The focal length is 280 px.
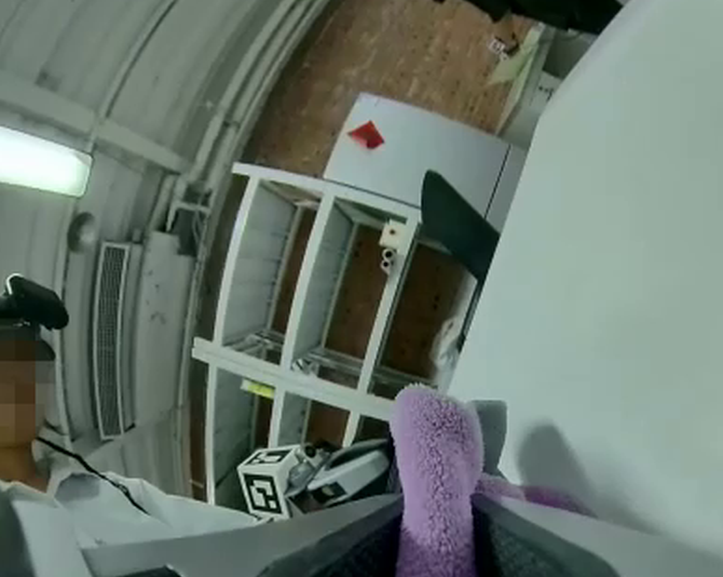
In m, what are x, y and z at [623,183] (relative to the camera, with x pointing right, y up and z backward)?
(0.191, 0.097, -0.159)

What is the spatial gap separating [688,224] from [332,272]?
5.885 ft

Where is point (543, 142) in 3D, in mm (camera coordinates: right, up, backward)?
(275, 259, -391)

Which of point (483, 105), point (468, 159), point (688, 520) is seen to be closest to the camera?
point (688, 520)

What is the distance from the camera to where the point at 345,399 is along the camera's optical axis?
4.692ft

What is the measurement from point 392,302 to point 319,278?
0.459 m

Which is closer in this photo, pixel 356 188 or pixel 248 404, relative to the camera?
pixel 356 188

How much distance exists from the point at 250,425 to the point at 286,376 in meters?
0.942

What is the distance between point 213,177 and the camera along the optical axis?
6.814 feet

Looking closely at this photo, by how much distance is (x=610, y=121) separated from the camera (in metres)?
0.197

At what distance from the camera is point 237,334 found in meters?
1.728

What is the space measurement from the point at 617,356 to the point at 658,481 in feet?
0.257

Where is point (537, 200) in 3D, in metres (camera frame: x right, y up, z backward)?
(0.232, 0.135, -0.342)

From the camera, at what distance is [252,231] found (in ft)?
5.397

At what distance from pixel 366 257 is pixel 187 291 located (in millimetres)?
1411

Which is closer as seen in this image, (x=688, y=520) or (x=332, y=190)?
(x=688, y=520)

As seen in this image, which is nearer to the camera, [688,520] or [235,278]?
[688,520]

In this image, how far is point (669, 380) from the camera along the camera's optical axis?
0.247 ft

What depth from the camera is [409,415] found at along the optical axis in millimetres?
90

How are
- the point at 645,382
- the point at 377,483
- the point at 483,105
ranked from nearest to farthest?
the point at 645,382 → the point at 377,483 → the point at 483,105

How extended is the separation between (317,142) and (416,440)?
2.452m

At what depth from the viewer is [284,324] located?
2.211 metres

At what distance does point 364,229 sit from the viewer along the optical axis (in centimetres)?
208.4
